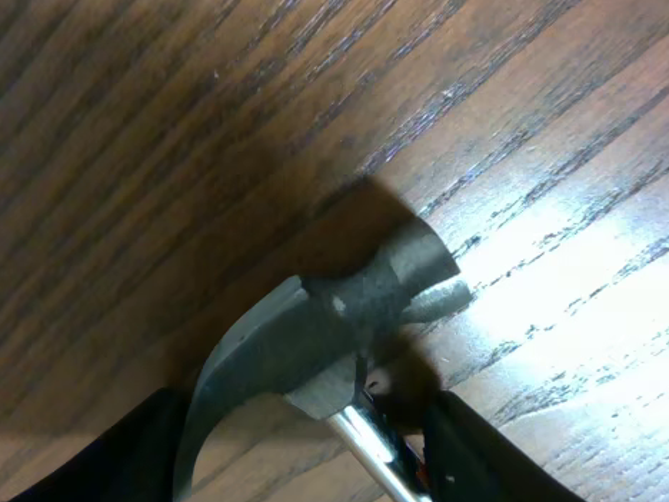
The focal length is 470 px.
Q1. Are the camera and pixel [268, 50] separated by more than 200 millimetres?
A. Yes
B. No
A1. B. No

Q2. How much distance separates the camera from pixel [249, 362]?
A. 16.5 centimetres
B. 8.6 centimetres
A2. B. 8.6 centimetres

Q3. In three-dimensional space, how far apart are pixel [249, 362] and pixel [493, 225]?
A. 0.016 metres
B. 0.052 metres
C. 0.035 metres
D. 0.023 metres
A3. B. 0.052 metres

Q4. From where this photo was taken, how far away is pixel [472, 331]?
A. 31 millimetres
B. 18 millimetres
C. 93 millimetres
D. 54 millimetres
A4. C. 93 millimetres

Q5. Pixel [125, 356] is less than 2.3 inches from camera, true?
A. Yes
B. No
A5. B. No

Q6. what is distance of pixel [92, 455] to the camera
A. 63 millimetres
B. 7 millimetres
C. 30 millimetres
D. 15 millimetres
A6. A. 63 millimetres

